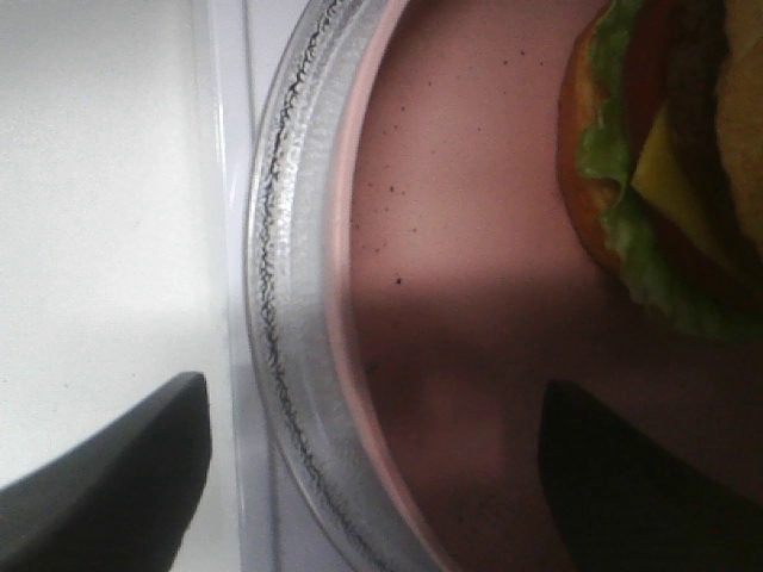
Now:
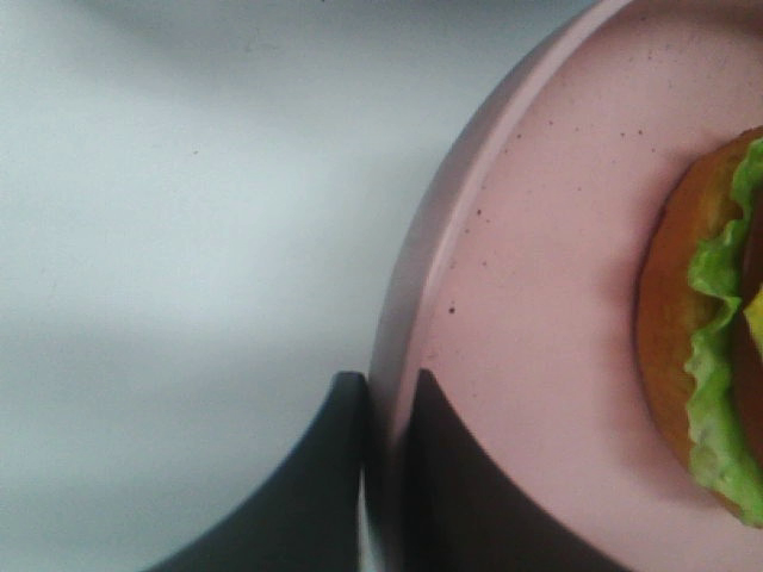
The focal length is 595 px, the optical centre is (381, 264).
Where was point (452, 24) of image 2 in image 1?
out of view
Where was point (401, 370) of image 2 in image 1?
moved
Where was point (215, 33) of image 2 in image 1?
out of view
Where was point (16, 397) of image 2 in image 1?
out of view
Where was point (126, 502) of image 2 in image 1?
out of view
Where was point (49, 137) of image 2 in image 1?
out of view
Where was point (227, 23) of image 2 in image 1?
out of view
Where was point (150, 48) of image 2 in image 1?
out of view
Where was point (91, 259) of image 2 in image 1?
out of view
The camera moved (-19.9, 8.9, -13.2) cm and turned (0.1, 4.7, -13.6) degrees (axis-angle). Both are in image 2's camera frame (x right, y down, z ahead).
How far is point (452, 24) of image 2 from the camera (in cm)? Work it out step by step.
Same point in image 1: out of view, so can't triangulate
Depth ≈ 26.5 cm
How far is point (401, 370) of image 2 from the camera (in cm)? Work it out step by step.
Same point in image 1: it moved, so can't triangulate
Depth ≈ 9.7 cm
